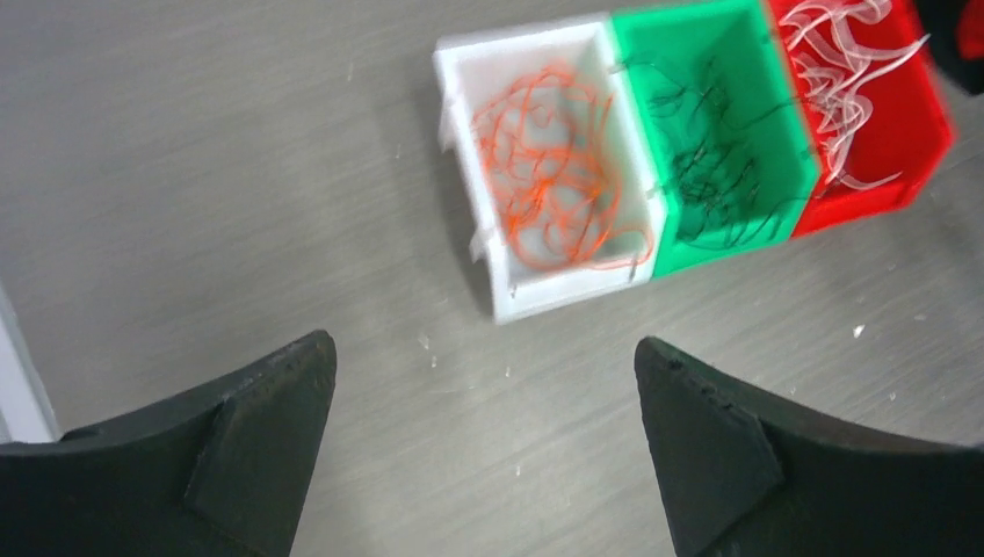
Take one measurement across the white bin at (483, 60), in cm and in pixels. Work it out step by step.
Actual span ≈ 12.2 cm
Opposite edges: (464, 183), (642, 132)
Span in the image = √((642 - 464)² + (183 - 132)²) = 185 px
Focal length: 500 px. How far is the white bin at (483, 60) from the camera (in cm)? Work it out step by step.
Depth = focal length × actual span / span in the image = 500 × 12.2 / 185 = 33.0 cm
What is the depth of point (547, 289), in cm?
34.3
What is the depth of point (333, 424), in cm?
35.1
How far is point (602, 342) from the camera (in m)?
0.386
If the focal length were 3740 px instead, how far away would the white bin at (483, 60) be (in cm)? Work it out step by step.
Depth = focal length × actual span / span in the image = 3740 × 12.2 / 185 = 246.6 cm
